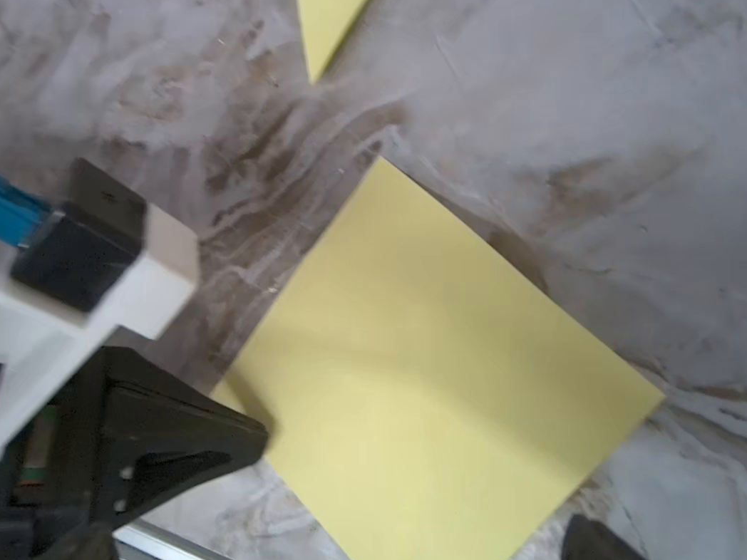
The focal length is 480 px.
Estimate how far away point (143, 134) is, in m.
0.278
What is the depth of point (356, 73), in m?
0.236
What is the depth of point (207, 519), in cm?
24.7
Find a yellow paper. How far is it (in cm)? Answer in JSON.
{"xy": [444, 402], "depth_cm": 21.1}
